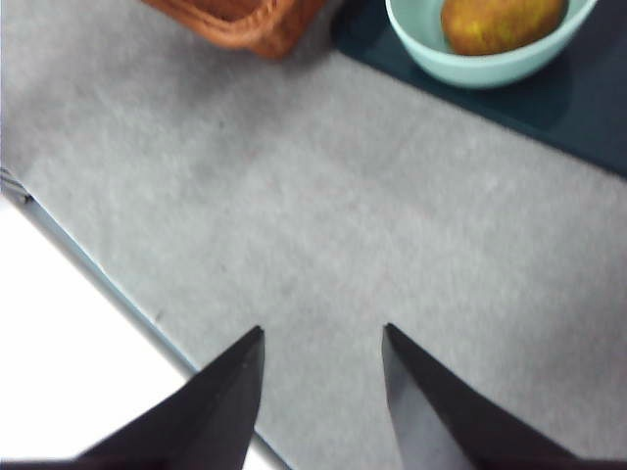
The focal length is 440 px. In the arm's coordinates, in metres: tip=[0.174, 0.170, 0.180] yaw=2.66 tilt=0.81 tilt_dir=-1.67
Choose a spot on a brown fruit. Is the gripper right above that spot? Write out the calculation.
Brown fruit: pixel (502, 22)
Going straight down, the gripper lands at: (417, 375)
Offset right in the picture ≈ 0.071 m
Offset up in the picture ≈ 0.197 m
Picture right, in the arm's axes = (cos(yaw), sin(yaw)) = (cos(2.66), sin(2.66)) = (-0.886, 0.463)
Picture up, in the arm's axes = (-sin(yaw), cos(yaw)) = (-0.463, -0.886)
Move = offset right × picture right + offset up × picture up = 0.071 × (-0.886, 0.463) + 0.197 × (-0.463, -0.886) = (-0.154, -0.142) m
Goal = tip + move = (0.174, 0.170) + (-0.154, -0.142) = (0.020, 0.028) m
Distance to move = √((-0.154)² + (-0.142)²) = 0.209 m
Lined up (within 0.02 m)? 0.209 ≥ 0.02, so no
